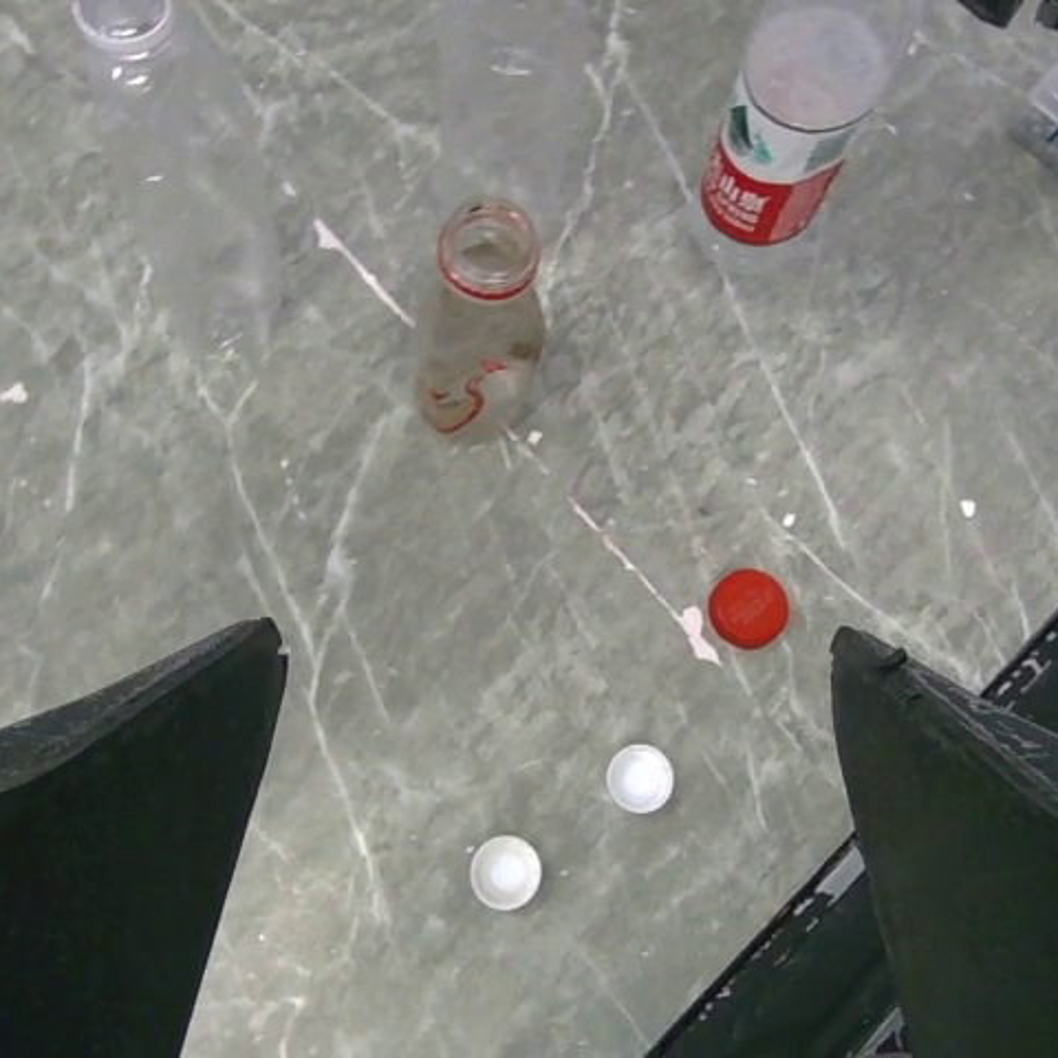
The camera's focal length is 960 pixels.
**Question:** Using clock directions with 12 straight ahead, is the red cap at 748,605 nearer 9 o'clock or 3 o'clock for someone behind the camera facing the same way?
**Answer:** 3 o'clock

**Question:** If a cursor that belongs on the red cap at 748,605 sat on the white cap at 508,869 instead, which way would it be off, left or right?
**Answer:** left

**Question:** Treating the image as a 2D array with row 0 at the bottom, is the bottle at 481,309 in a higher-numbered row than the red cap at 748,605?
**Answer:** yes

